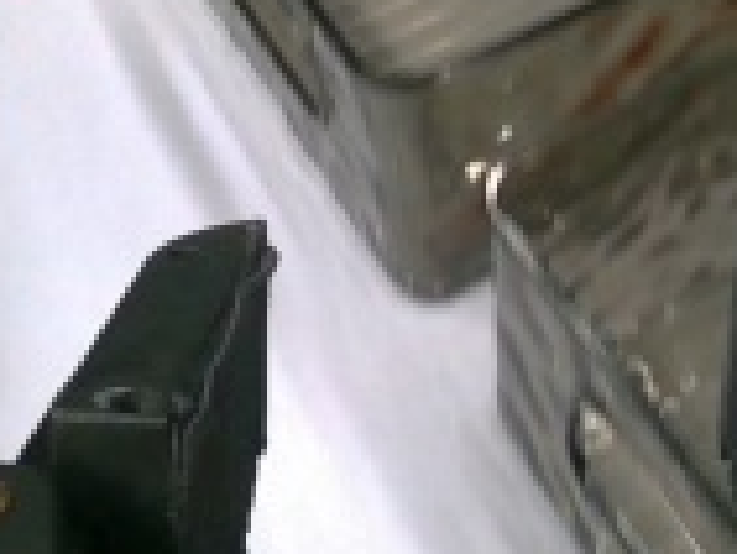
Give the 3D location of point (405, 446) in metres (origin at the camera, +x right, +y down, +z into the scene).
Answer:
(0.008, 0.037, 0.249)

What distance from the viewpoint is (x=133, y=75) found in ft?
1.056

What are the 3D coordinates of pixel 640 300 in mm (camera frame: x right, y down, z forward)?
(60, 5, 253)

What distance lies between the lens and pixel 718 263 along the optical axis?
0.259m

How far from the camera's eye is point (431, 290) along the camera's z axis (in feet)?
0.867

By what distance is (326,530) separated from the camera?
0.790ft

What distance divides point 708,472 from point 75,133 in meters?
0.213

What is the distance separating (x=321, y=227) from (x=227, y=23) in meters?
0.074

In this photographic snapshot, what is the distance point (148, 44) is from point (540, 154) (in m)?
0.171

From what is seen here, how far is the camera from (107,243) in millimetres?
290

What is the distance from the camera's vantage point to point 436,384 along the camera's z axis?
25.7 cm

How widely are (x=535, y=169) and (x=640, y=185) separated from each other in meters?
0.033

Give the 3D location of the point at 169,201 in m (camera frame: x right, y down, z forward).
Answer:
(-0.051, -0.020, 0.295)

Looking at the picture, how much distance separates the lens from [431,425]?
0.251m

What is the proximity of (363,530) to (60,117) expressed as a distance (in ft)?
0.490

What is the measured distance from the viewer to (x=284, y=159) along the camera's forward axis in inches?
11.76

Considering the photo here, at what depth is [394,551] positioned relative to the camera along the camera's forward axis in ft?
0.774

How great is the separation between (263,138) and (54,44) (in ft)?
0.253
